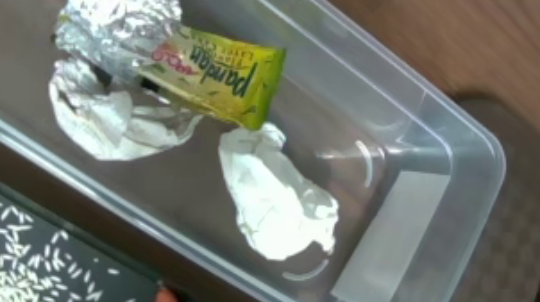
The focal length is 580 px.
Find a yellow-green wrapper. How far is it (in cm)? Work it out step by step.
Position in the image: (213, 70)
Endpoints: (156, 50), (274, 92)
Size in pixels = √((274 - 156)² + (92 - 50)²) = 125 px
Actual size ≈ 6.8 cm
Distance from the camera = focal length × actual size / size in pixels = 580 × 6.8 / 125 = 31.6 cm
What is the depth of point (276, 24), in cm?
31.5
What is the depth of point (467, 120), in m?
0.30
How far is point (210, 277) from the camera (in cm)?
34.7
